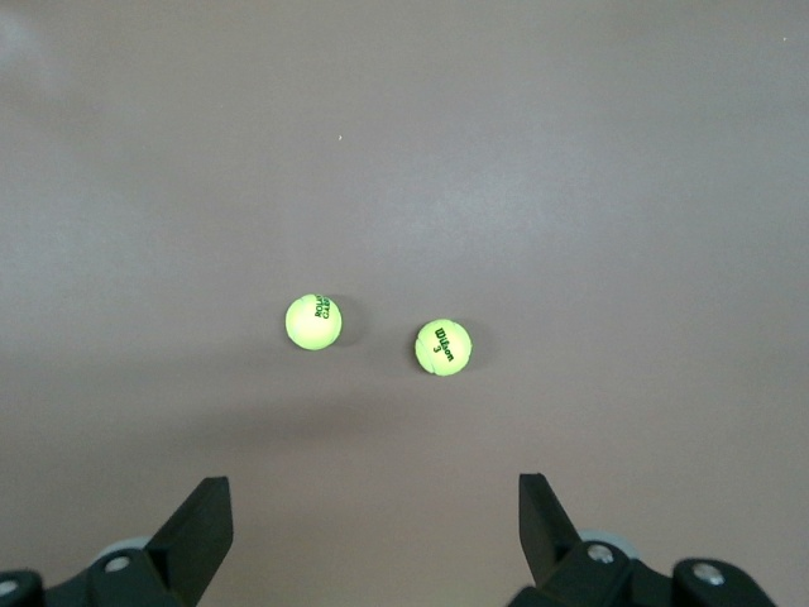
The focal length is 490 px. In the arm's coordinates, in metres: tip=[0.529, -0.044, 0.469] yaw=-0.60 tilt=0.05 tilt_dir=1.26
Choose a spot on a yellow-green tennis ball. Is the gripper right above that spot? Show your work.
Yellow-green tennis ball: pixel (312, 315)
Where the gripper would land: (400, 325)
Gap right in the image ~ -0.101 m
Gap up in the image ~ 0.020 m
Image right, in the arm's axes = (cos(yaw), sin(yaw)) = (cos(-0.60), sin(-0.60)) = (0.825, -0.565)
Image up, in the arm's axes = (-sin(yaw), cos(yaw)) = (0.565, 0.825)
Move = gap right * image right + gap up * image up = -0.101 * (0.825, -0.565) + 0.020 * (0.565, 0.825) = (-0.072, 0.074) m
Goal = tip + move = (0.529, -0.044) + (-0.072, 0.074) = (0.457, 0.030) m
Distance to move = sqrt((-0.072)**2 + 0.074**2) = 0.103 m
Lined up (within 0.02 m)? 0.103 >= 0.02, so no
